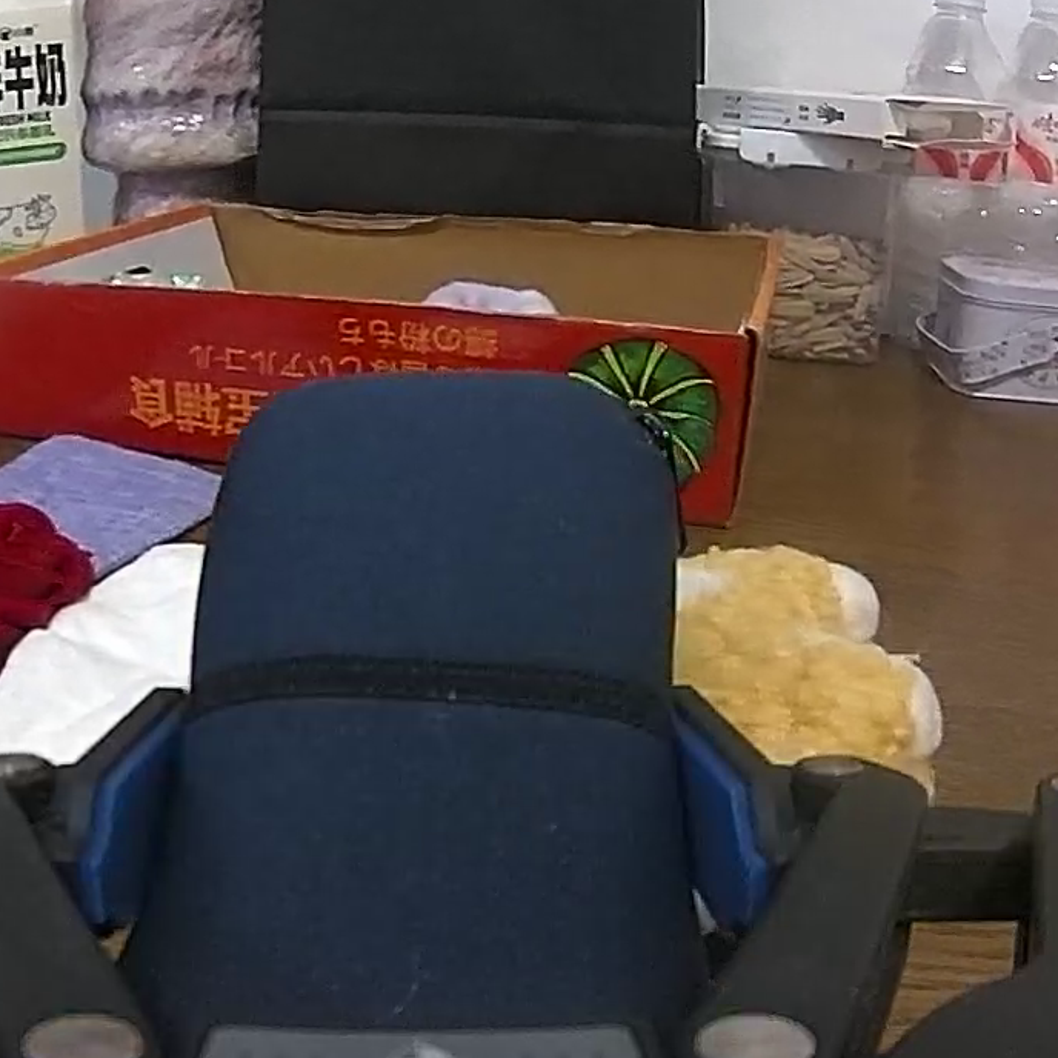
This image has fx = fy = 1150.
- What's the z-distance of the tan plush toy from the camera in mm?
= 192
